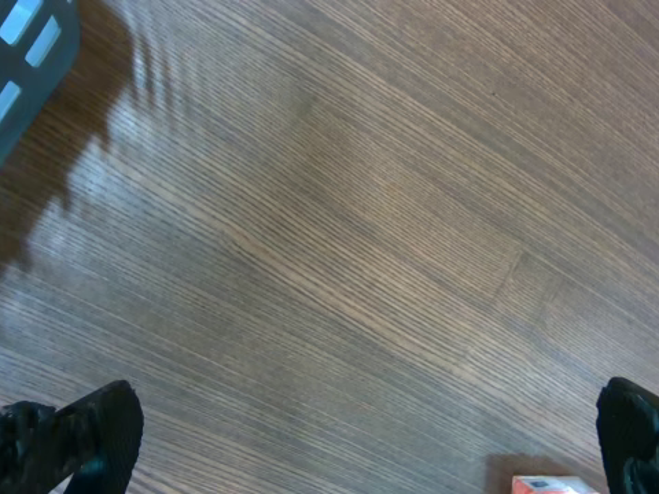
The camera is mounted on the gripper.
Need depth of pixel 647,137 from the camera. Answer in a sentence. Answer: From where the picture was taken, pixel 647,137 is about 30.3 centimetres away.
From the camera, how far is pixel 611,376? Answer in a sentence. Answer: The z-distance from the camera to pixel 611,376 is 29.4 centimetres.
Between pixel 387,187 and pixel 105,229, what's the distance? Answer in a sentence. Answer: Going straight from pixel 387,187 to pixel 105,229 covers 15.7 centimetres.
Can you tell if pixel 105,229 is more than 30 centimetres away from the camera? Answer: No
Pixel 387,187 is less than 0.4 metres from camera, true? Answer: Yes
